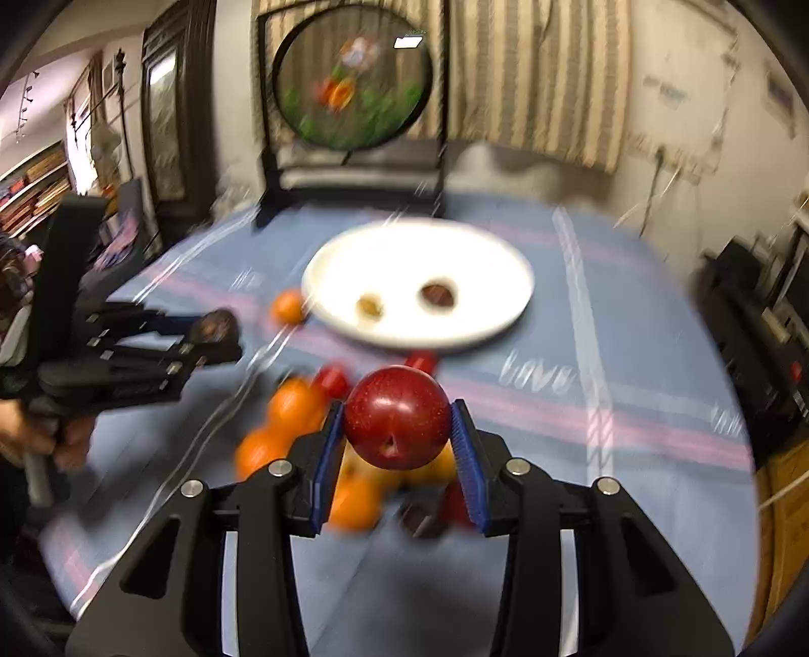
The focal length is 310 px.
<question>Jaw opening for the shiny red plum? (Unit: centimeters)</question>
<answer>4</answer>
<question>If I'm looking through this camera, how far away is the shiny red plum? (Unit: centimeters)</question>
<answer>11</answer>
